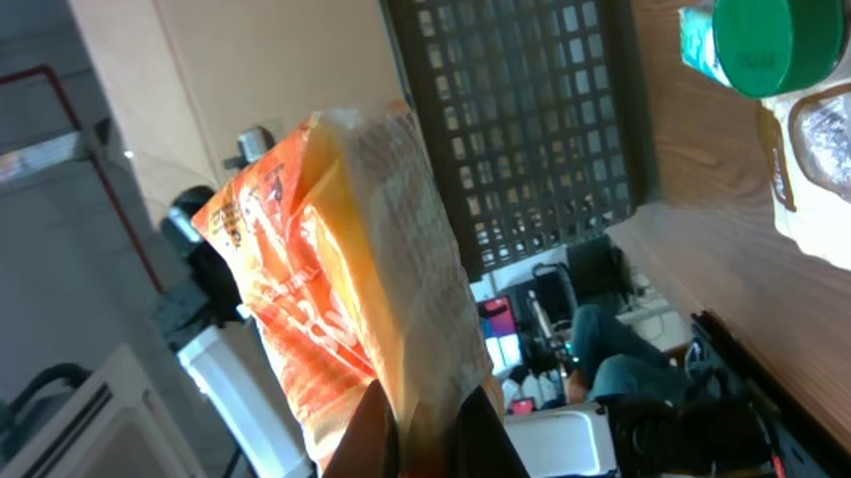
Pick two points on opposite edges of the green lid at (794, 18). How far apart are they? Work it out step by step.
Actual size ≈ 5.8 cm
Opposite edges: (717, 36), (846, 7)
Apparent size = √((846 - 717)² + (36 - 7)²) = 132 px
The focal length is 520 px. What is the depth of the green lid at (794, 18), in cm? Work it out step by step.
Distance = focal length × actual size / apparent size = 520 × 5.8 / 132 = 22.8 cm
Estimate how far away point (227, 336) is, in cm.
51.4
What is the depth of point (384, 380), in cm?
7.5
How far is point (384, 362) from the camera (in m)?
0.075
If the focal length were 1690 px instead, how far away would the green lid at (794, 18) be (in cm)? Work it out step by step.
Distance = focal length × actual size / apparent size = 1690 × 5.8 / 132 = 74.3 cm
